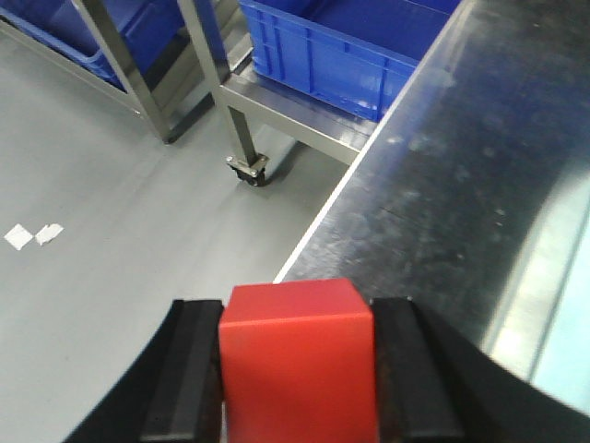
lens-to-dark steel table seen at (480, 167) distance:
30cm
line length the spot at (153, 305) to the dark steel table seen at (480, 167):
97cm
depth at the castor seen at (248, 169):
119cm
greater camera distance (the spot at (342, 324), the spot at (562, 426)):
The spot at (342, 324)
farther from camera (the spot at (88, 254) vs the red cube seen at (300, 370)):
The spot at (88, 254)
